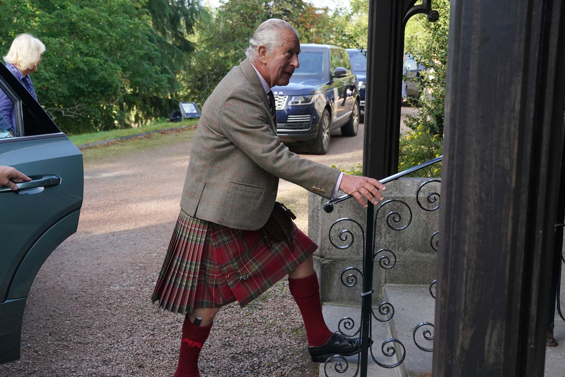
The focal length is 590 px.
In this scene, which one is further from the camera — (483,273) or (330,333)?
(330,333)

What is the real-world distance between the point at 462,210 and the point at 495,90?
30cm

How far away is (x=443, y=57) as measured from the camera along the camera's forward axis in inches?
237

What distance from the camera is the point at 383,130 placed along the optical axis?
3.88 metres

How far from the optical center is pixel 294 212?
6.77 metres

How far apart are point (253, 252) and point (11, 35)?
48.1 ft

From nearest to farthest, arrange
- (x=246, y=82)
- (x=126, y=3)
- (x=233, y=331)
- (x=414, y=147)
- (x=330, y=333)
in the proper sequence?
(x=246, y=82) → (x=330, y=333) → (x=233, y=331) → (x=414, y=147) → (x=126, y=3)

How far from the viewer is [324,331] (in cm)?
322

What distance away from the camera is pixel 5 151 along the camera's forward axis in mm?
2950

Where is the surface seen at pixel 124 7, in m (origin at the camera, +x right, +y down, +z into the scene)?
(-4.66, -5.34, 17.66)

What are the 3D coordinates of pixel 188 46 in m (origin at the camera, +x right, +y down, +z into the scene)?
(-3.97, -5.98, 25.08)

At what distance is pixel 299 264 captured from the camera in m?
3.06

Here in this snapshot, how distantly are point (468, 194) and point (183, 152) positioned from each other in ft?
34.3

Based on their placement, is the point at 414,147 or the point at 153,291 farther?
the point at 414,147

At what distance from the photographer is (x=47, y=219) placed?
2902 millimetres

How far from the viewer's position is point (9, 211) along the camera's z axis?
273 centimetres

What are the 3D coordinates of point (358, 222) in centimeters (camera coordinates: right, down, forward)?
(51, 22, 394)

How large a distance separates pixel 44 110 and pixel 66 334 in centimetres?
146

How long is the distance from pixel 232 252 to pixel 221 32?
19.2 m

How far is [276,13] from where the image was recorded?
2071cm

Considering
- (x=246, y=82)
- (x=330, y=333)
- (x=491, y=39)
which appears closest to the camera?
(x=491, y=39)

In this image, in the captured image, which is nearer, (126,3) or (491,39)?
(491,39)

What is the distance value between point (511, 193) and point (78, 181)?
2.34m
